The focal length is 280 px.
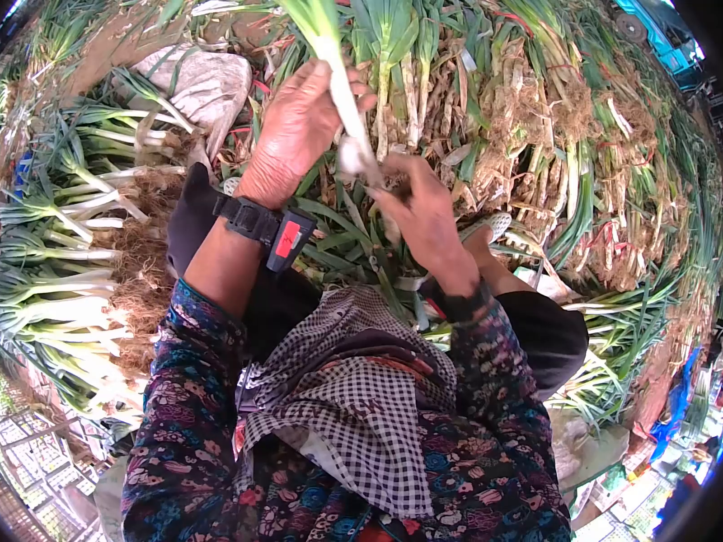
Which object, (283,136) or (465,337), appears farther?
(465,337)

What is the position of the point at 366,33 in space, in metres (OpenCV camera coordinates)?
(0.029, -0.648, 0.553)

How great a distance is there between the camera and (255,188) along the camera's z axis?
250mm

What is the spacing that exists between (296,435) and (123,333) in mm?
501

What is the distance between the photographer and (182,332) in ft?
0.801

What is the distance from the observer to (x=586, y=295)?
84.3 centimetres

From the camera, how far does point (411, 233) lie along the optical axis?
293mm

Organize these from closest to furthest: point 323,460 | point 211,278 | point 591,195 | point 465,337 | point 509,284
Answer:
point 323,460, point 211,278, point 465,337, point 509,284, point 591,195

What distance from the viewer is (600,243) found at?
735mm

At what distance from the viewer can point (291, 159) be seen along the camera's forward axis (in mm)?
254

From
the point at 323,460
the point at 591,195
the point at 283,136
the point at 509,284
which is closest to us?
the point at 323,460

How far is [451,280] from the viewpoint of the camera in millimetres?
291

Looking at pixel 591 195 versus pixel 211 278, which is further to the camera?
pixel 591 195

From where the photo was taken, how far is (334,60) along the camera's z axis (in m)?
0.208

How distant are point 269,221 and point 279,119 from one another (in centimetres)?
10.5

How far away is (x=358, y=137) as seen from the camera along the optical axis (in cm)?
28.9

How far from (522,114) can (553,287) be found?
614mm

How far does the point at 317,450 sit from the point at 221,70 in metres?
0.976

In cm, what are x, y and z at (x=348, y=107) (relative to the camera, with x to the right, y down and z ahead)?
(-1.1, -17.7, 26.2)

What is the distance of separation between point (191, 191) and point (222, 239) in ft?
0.407

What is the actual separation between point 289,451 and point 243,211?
22.9 cm

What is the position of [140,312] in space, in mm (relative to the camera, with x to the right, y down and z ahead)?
(-449, 90, 431)

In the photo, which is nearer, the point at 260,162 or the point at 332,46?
the point at 332,46
